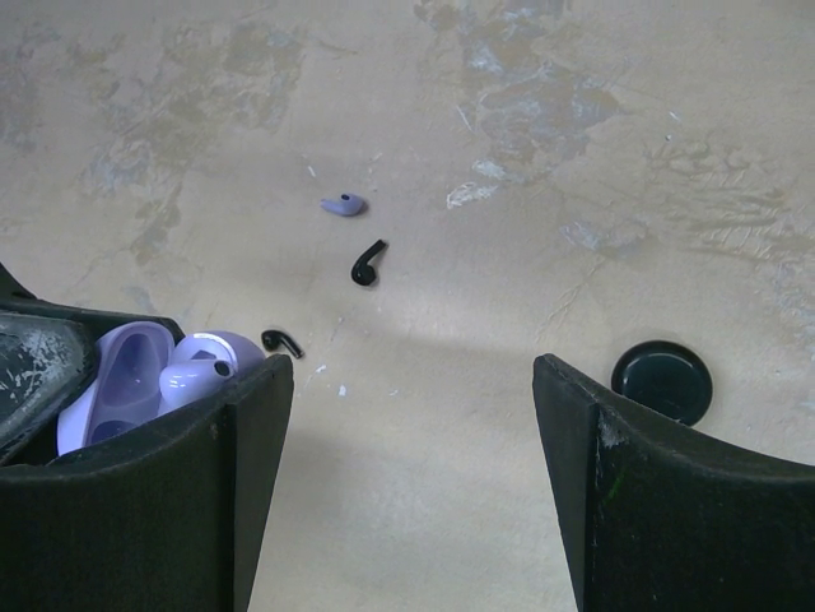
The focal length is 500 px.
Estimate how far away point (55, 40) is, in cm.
45.8
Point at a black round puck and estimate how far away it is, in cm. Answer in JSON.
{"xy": [660, 375], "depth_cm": 25.9}
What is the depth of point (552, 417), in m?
0.130
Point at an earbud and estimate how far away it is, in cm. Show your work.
Pixel: (363, 274)
Opposite edges: (360, 285), (373, 245)
Apparent size = sqrt((373 - 360)^2 + (285 - 245)^2) = 42 px
Actual size: about 2.8 cm
Distance = focal length * actual size / apparent size = 500 * 2.8 / 42 = 33.3 cm
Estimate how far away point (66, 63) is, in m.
0.451
